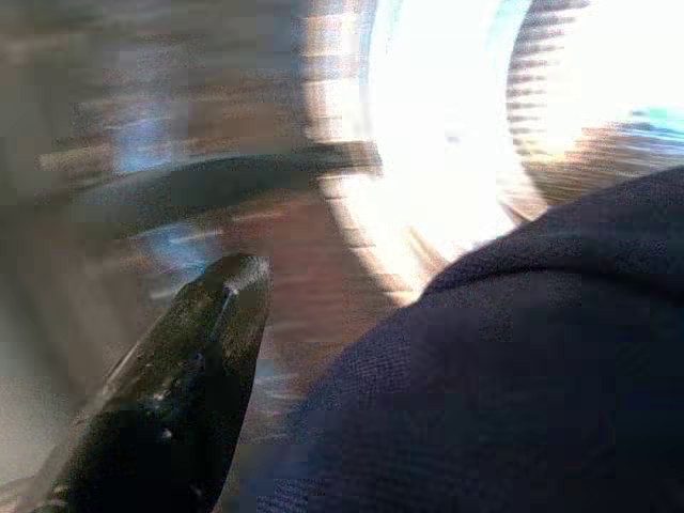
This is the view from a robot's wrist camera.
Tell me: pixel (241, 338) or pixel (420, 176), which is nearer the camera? Pixel (241, 338) is in front.
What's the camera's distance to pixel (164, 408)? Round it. 2 in from the camera.
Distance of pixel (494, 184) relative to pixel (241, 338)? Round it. It's about 18 in.
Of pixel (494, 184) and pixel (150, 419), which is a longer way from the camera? Farther: pixel (494, 184)
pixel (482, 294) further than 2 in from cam Yes.
